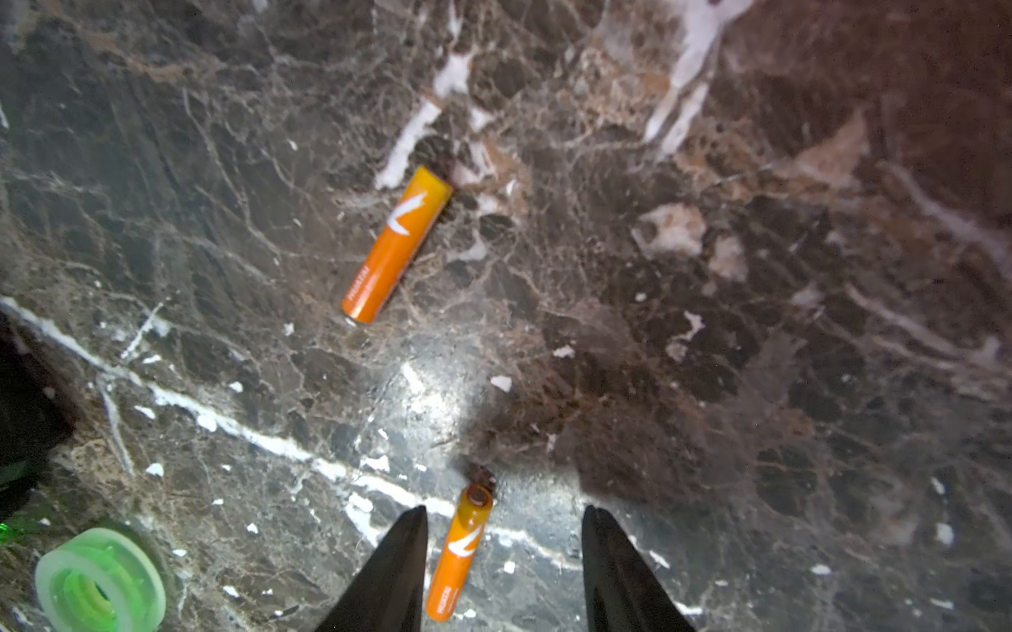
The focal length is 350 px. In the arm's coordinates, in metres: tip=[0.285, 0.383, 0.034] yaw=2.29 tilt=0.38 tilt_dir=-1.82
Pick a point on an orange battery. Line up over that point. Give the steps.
Orange battery: at (427, 196)
Going straight down, the gripper lands at: (510, 489)
Error right in the picture ~ -0.018 m
Error up in the picture ~ 0.081 m
Picture right, in the arm's axes = (cos(yaw), sin(yaw)) = (cos(2.29), sin(2.29)) = (-0.659, 0.752)
Picture up, in the arm's axes = (-sin(yaw), cos(yaw)) = (-0.752, -0.659)
Move = error right * picture right + error up * picture up = -0.018 * (-0.659, 0.752) + 0.081 * (-0.752, -0.659) = (-0.049, -0.067) m
Goal = tip + move = (0.285, 0.383) + (-0.049, -0.067) = (0.236, 0.316) m
Length of the move = sqrt((-0.049)**2 + (-0.067)**2) = 0.083 m
Lined up already (within 0.02 m)? 0.083 >= 0.02, so no
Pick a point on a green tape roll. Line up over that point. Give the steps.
Green tape roll: at (96, 571)
Going straight down, the gripper lands at: (510, 489)
Error right in the picture ~ -0.168 m
Error up in the picture ~ -0.047 m
Picture right, in the arm's axes = (cos(yaw), sin(yaw)) = (cos(2.29), sin(2.29)) = (-0.659, 0.752)
Picture up, in the arm's axes = (-sin(yaw), cos(yaw)) = (-0.752, -0.659)
Move = error right * picture right + error up * picture up = -0.168 * (-0.659, 0.752) + (-0.047) * (-0.752, -0.659) = (0.146, -0.095) m
Goal = tip + move = (0.285, 0.383) + (0.146, -0.095) = (0.431, 0.288) m
Length of the move = sqrt(0.146**2 + (-0.095)**2) = 0.174 m
Lined up already (within 0.02 m)? 0.174 >= 0.02, so no
